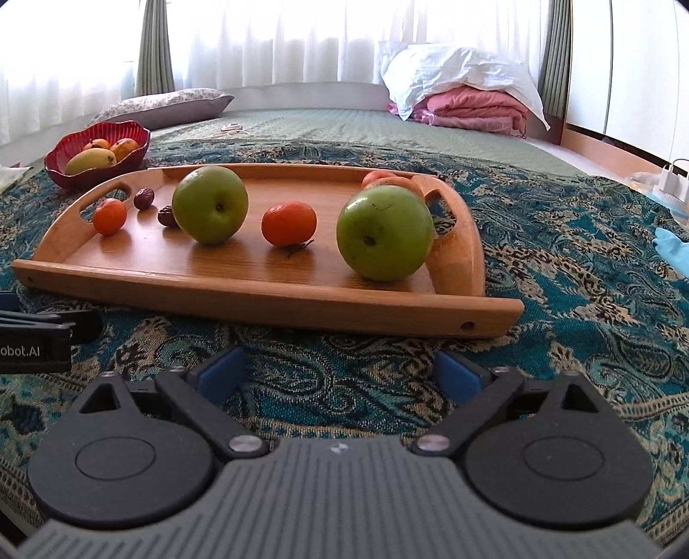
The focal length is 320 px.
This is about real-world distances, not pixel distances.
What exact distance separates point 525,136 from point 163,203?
149.3 cm

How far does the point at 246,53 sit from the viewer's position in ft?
4.469

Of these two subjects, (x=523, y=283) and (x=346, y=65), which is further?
(x=346, y=65)

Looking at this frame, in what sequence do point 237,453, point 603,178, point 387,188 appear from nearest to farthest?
1. point 237,453
2. point 387,188
3. point 603,178

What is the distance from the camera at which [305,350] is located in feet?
0.515

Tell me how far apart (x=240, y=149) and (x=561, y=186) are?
0.617m

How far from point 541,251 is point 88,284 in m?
0.362

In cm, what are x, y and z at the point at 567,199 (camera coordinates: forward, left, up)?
(43.3, -38.0, 12.7)

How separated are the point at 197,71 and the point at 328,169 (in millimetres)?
1668

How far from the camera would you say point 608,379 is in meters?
0.127

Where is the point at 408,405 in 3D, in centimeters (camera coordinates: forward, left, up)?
(13.1, -2.9, -5.7)

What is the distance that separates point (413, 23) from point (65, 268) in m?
1.760

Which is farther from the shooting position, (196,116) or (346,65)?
(346,65)

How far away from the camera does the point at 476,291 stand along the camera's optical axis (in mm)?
165

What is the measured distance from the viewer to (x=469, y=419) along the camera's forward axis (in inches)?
2.49

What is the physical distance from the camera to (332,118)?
110.7 cm

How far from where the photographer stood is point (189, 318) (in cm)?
17.0

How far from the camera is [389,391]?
0.137 meters

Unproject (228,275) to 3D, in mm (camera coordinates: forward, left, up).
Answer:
(200, 73, 0)

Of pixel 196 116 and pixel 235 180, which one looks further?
pixel 196 116

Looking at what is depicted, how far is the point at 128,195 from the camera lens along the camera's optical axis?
30.6 cm

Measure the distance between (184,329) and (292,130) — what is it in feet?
2.549

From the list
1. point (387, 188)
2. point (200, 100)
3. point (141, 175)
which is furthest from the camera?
point (200, 100)
